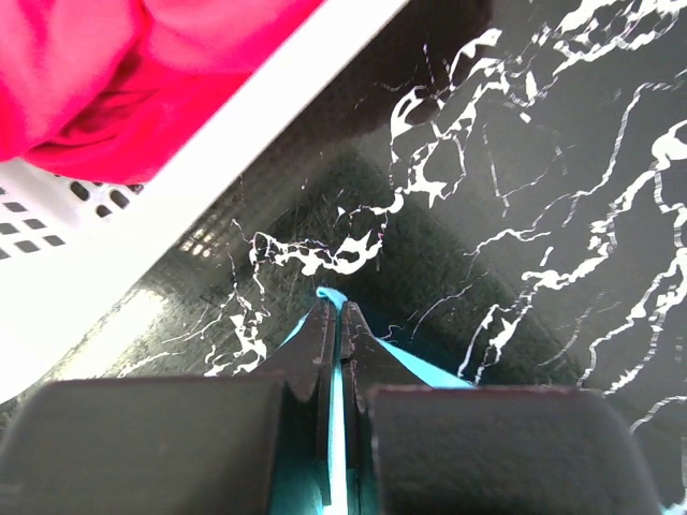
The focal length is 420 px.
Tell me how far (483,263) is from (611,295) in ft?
0.250

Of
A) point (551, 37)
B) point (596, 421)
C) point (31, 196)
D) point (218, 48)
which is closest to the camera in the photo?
point (596, 421)

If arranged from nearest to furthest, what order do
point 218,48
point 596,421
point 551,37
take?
point 596,421
point 218,48
point 551,37

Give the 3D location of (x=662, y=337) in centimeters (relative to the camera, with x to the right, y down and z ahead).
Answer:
(17.8, 4.3, 23.2)

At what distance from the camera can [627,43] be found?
22.2cm

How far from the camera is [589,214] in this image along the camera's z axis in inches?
8.83

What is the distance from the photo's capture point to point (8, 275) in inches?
5.94

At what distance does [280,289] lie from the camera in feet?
0.688

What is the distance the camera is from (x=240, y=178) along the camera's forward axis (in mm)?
205

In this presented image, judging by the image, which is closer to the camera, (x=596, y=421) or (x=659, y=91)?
(x=596, y=421)

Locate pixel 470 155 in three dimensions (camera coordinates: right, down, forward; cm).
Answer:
(6.5, -5.5, 21.6)

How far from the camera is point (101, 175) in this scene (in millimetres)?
182

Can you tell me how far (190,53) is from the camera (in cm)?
13.6

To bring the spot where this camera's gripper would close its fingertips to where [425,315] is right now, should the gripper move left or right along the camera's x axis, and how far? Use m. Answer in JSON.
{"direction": "right", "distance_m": 0.044}

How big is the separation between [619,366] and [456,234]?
0.120 meters

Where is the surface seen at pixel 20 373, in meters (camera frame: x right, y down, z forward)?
(-0.080, 0.028, 0.102)

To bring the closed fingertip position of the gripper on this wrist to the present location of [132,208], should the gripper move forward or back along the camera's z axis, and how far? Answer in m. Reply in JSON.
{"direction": "back", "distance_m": 0.047}

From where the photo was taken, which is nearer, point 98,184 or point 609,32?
point 98,184

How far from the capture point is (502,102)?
0.217 metres

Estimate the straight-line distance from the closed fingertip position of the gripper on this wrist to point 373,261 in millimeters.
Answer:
69

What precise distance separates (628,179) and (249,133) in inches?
8.51

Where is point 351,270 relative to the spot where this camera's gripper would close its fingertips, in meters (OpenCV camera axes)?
(0.005, -0.015, 0.064)

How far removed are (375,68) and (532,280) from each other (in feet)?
0.452

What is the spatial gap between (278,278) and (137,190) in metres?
0.079

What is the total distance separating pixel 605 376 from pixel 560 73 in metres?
0.166

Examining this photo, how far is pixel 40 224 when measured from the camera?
17.8cm
